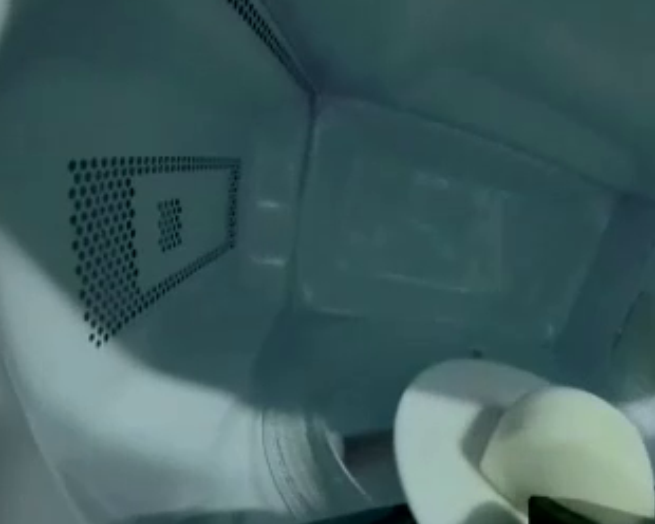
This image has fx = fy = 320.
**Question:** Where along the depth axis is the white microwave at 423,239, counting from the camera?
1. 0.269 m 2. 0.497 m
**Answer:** 1.

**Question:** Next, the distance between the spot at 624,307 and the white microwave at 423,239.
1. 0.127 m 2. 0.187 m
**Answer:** 2.

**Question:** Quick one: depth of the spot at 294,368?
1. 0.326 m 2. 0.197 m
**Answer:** 2.

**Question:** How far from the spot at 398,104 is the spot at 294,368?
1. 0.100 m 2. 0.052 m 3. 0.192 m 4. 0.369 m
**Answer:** 3.

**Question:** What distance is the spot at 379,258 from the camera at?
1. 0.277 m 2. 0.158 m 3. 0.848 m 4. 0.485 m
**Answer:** 1.

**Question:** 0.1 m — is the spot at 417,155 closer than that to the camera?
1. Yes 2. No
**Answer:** 2.

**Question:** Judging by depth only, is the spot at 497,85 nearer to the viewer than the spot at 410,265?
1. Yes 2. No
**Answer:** 1.

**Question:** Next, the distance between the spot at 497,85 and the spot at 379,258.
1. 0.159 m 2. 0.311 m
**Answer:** 1.

